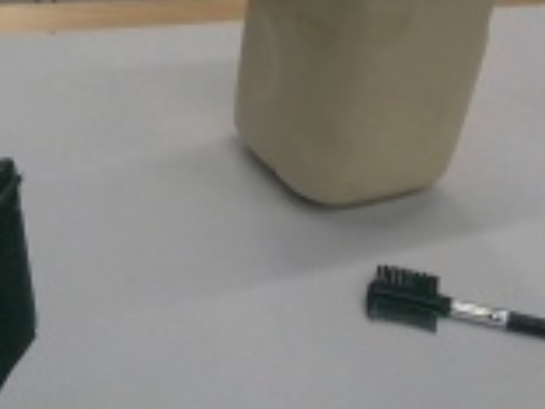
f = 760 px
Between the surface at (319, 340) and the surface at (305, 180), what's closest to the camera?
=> The surface at (319, 340).
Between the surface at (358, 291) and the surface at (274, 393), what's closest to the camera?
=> The surface at (274, 393).
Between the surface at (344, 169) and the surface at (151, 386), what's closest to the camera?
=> The surface at (151, 386).
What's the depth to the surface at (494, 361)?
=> 25.2 centimeters.
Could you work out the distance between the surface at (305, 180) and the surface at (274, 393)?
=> 10.1 centimeters.
